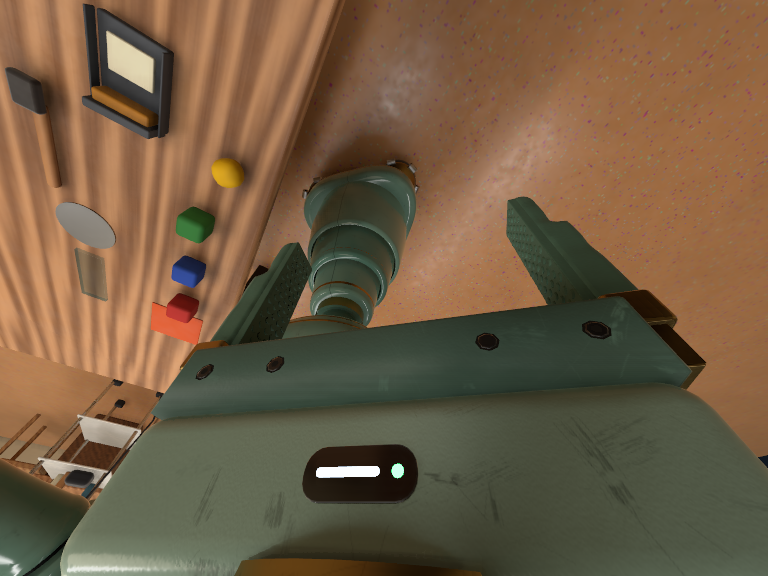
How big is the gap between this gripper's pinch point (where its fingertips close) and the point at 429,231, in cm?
131.6

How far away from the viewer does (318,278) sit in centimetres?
75.7

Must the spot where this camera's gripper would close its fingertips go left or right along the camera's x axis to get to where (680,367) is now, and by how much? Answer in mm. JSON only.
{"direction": "right", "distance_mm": 41}

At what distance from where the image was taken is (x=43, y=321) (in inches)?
32.11

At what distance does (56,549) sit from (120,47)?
649 millimetres

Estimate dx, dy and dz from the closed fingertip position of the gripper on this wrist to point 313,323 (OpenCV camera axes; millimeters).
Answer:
(-138, 93, 355)

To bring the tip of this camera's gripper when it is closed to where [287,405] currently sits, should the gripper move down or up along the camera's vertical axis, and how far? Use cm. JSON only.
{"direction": "down", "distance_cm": 5.3}

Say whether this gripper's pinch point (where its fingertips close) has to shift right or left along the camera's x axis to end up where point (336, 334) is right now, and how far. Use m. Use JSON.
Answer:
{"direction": "left", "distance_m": 0.021}

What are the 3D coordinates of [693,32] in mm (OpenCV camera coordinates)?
(1026, -847, 908)

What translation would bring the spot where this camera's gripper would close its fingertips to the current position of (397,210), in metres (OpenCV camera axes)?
(0.041, -0.254, 0.844)

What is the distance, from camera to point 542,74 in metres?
0.997

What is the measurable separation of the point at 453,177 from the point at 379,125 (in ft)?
1.281

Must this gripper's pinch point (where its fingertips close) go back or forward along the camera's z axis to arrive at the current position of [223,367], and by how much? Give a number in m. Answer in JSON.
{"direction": "back", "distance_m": 0.078}

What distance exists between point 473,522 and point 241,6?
0.562m

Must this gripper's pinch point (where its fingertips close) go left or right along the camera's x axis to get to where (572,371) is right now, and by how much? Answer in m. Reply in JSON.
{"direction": "right", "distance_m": 0.026}

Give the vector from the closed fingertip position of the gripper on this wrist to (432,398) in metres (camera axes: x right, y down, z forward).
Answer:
(0.001, 0.049, -0.097)

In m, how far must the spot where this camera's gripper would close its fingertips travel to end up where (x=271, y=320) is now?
0.077

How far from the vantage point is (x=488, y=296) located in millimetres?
1675

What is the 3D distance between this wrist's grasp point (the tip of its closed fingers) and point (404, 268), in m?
1.432

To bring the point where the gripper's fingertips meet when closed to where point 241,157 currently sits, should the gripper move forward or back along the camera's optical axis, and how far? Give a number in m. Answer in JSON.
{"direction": "forward", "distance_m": 0.339}
